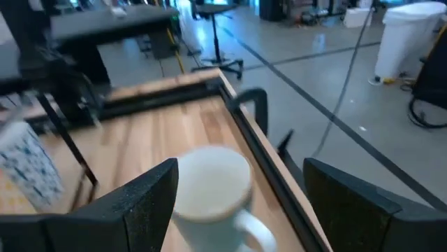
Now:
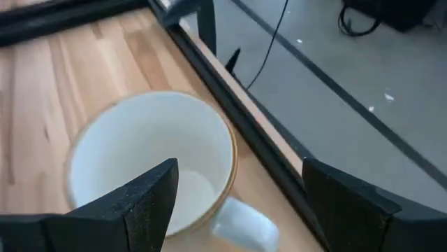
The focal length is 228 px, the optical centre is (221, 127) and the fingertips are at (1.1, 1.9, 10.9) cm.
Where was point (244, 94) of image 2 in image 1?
[280, 161]
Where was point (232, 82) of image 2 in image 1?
[272, 152]
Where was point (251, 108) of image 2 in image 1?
[283, 172]
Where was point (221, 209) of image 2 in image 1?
[237, 214]
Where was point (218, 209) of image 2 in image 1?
[235, 213]
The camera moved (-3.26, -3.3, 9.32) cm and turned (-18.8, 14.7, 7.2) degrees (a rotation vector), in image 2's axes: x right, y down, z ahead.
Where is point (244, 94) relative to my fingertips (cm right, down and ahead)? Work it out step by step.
Match in image 1: (280, 161)
Lens distortion: small
Without the rotation = (280, 161) rotated by (18.8, -14.7, -7.2) degrees = (219, 82)
Shift in x = 219 - 244 = -25 px
Pixels from centre = 219 - 221 = -2 px
Depth = (focal length × move right - pixels from centre × move ahead) / shift = (228 × (-3.26) - (-2) × 9.32) / (-25) = (-743.28 - (-18.64)) / (-25) = -724.64 / (-25) = 29.0 cm
Right of the camera = (x - centre x) × depth / focal length = (244 - 221) × 29.0 / 228 = 2.9 cm
Down from the camera = (y - centre y) × depth / focal length = (94 - 127) × 29.0 / 228 = -4.2 cm
Offset = (right, down, depth) - fingertips = (2.9, -4.2, 29.0) - (1.1, 1.9, 10.9) = (1.8, -6.1, 18.1) cm
Is that point where the fingertips would close? no
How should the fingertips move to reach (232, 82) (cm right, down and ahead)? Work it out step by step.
Match in image 1: (272, 152)
Lens distortion: small
Without the rotation = (272, 152) rotated by (18.8, -14.7, -7.2) degrees = (211, 73)
Shift in x = 211 - 232 = -21 px
Pixels from centre = 211 - 221 = -10 px
Depth = (focal length × move right - pixels from centre × move ahead) / shift = (228 × (-3.26) - (-10) × 9.32) / (-21) = (-743.28 - (-93.2)) / (-21) = -650.08 / (-21) = 31.0 cm
Right of the camera = (x - centre x) × depth / focal length = (232 - 221) × 31.0 / 228 = 1.5 cm
Down from the camera = (y - centre y) × depth / focal length = (82 - 127) × 31.0 / 228 = -6.1 cm
Offset = (right, down, depth) - fingertips = (1.5, -6.1, 31.0) - (1.1, 1.9, 10.9) = (0.4, -8.0, 20.1) cm
Is that point where the fingertips would close? no
